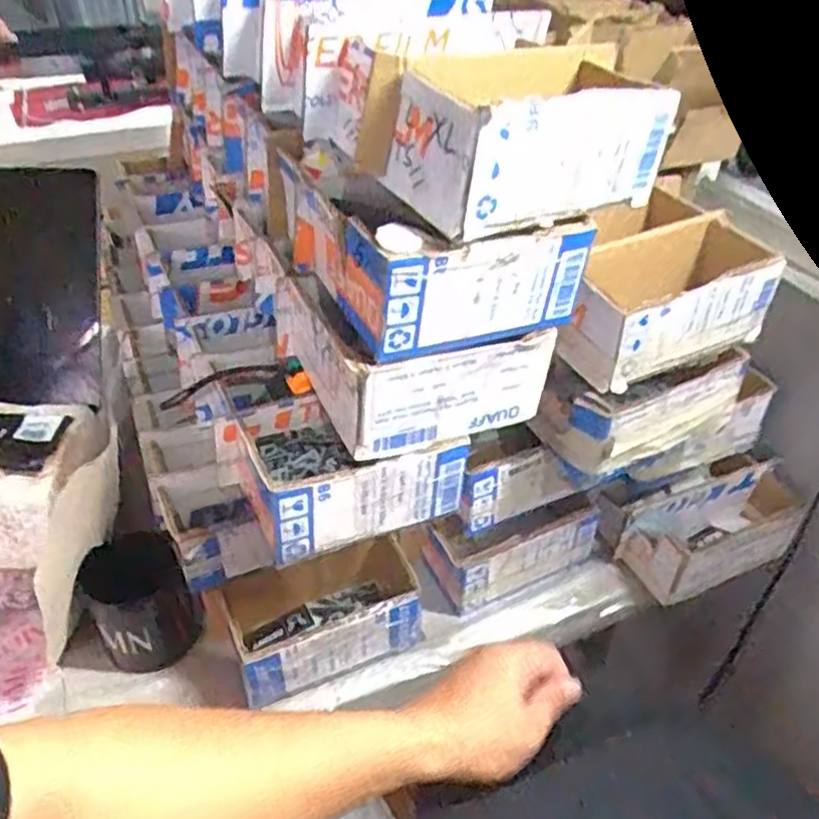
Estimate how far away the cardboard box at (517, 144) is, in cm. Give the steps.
Edges: (356, 144), (672, 132)
True size ≈ 19.3 cm
Size in the image = √((672 - 356)² + (144 - 132)²) = 316 px
Focal length ≈ 730 px
Depth = focal length · true size / size in the image = 730 · 19.3 / 316 = 44.6 cm
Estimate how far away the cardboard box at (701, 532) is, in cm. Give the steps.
Edges: (642, 586), (788, 483)
True size ≈ 17.3 cm
Size in the image = √((788 - 642)² + (586 - 483)²) = 179 px
Depth = focal length · true size / size in the image = 730 · 17.3 / 179 = 70.6 cm
